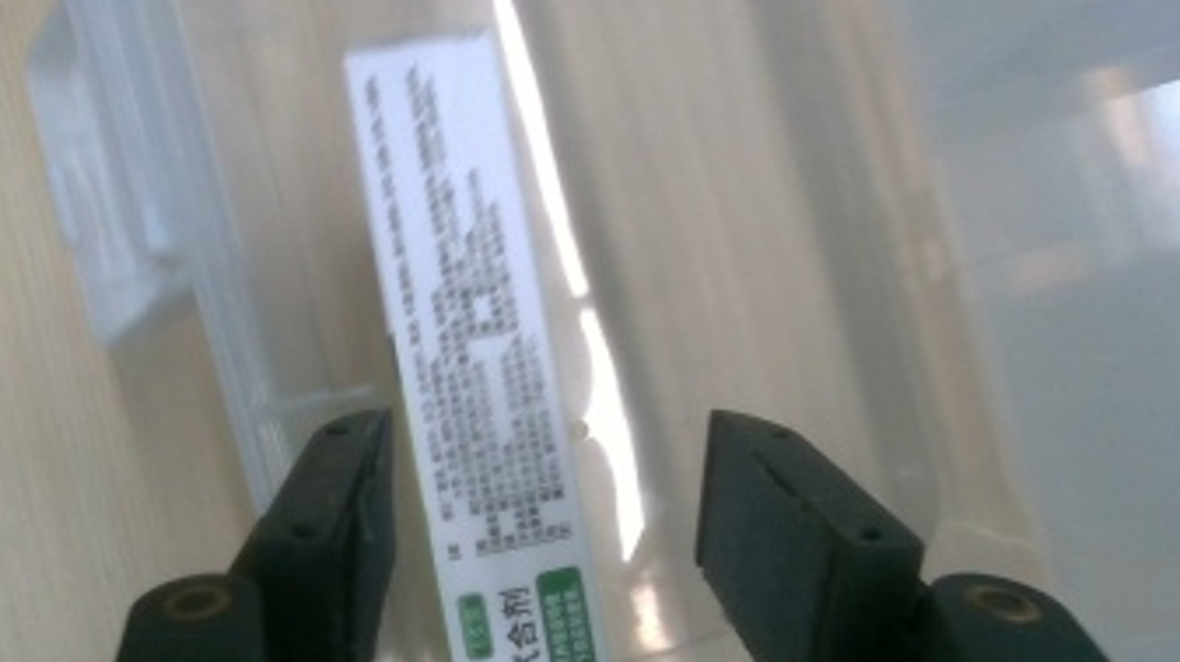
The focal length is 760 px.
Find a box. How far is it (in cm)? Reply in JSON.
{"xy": [491, 432], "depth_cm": 13.1}
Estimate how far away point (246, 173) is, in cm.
22.4
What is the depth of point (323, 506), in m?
0.079
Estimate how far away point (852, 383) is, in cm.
23.7
